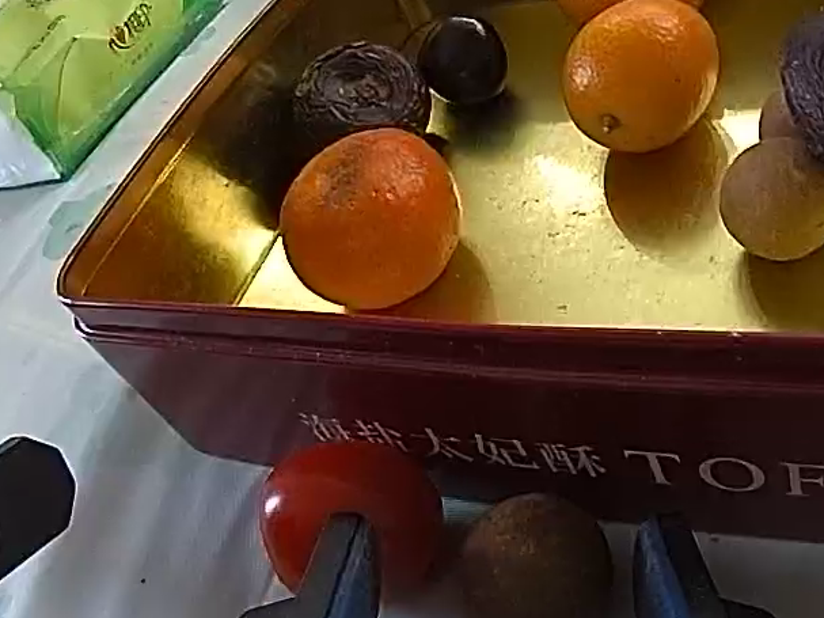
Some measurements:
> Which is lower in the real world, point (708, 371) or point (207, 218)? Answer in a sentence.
Of point (708, 371) and point (207, 218), point (207, 218) is lower.
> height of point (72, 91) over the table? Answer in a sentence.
Point (72, 91) is 0.025 meters above the table.
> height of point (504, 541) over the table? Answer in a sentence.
Point (504, 541) is 0.020 meters above the table.
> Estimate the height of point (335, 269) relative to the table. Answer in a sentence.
Relative to the table, the height of point (335, 269) is 0.020 meters.
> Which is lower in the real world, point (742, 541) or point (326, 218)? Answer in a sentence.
Of point (742, 541) and point (326, 218), point (742, 541) is lower.
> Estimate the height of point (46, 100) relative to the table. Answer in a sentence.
Measured up from the table, point (46, 100) is at 0.031 meters.
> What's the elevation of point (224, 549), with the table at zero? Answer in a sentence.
Point (224, 549) is 0.000 meters above the table.
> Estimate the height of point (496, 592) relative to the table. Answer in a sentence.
Relative to the table, the height of point (496, 592) is 0.017 meters.
